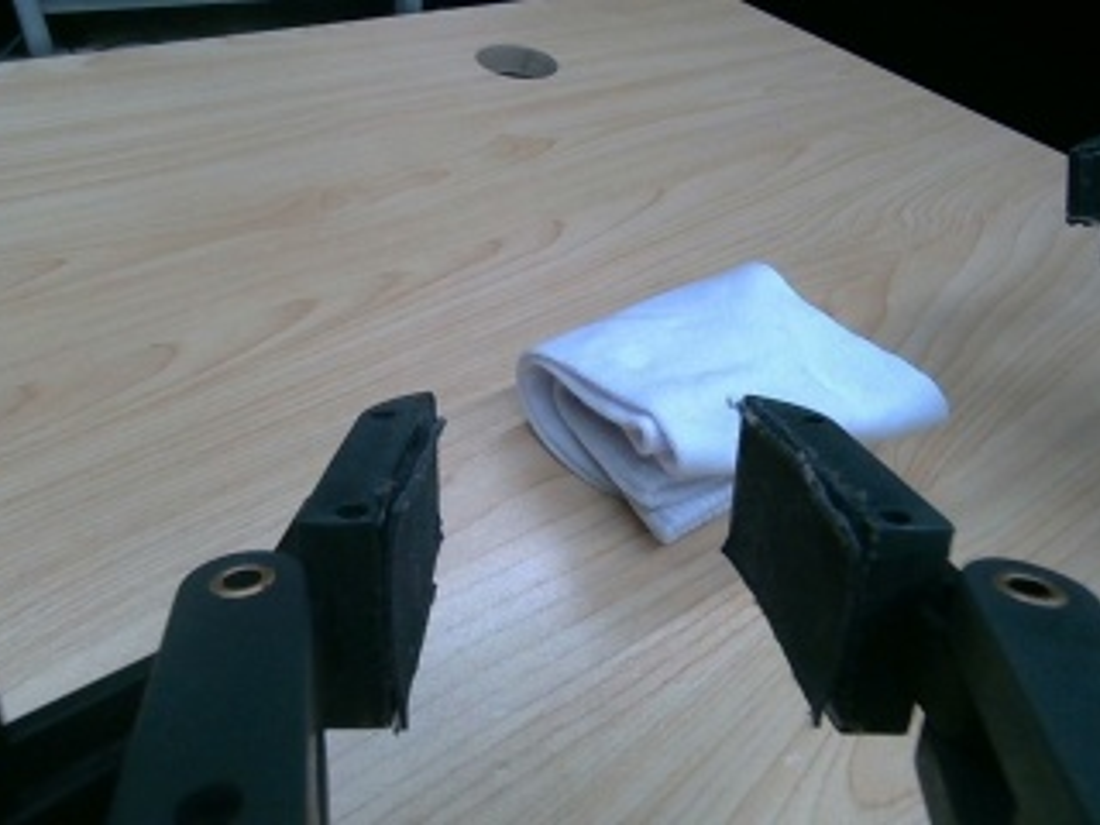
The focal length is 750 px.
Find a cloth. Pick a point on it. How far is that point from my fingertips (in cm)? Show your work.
Where the fingertips would meet: at (579, 462), depth ≈ 11.4 cm
Cloth: at (634, 386), depth ≈ 19.8 cm
Forward = object depth - fingertip depth = 19.8 - 11.4 = 8.4 cm
Right of the fingertips ≈ 2.2 cm
Down from the fingertips ≈ -1.4 cm
Straight-line distance = √(forward² + right² + down²) = √(8.4² + 2.2² + (-1.4)²) = 8.8 cm
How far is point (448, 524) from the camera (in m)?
0.212
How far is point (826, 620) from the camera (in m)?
0.074
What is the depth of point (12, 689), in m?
0.166
